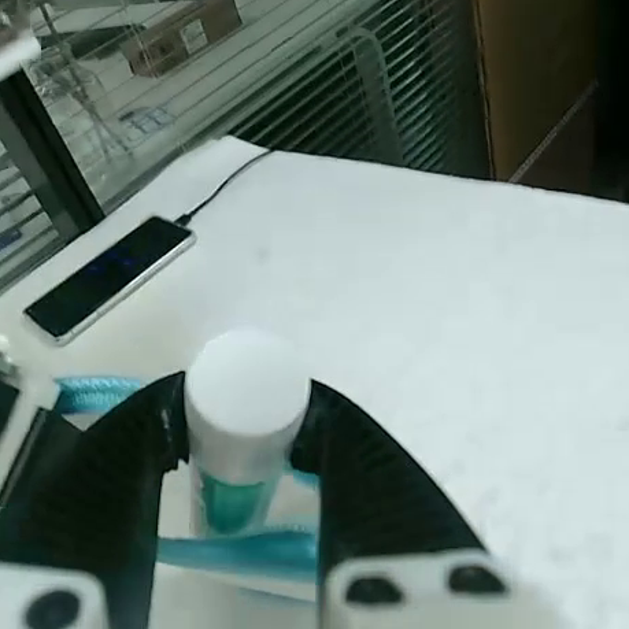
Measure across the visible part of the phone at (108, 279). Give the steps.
Actual span ≈ 16.0 cm
Opposite edges: (39, 330), (181, 226)
Apparent span = √((181 − 39)² + (330 − 226)²) = 176 px
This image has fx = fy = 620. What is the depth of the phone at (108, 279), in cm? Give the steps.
Distance = focal length × actual span / apparent span = 620 × 16.0 / 176 = 56.4 cm
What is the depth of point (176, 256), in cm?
56.9
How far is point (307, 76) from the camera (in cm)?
87.6
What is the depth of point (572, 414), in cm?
33.7
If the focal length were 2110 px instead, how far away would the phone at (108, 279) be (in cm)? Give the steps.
Distance = focal length × actual span / apparent span = 2110 × 16.0 / 176 = 191.8 cm
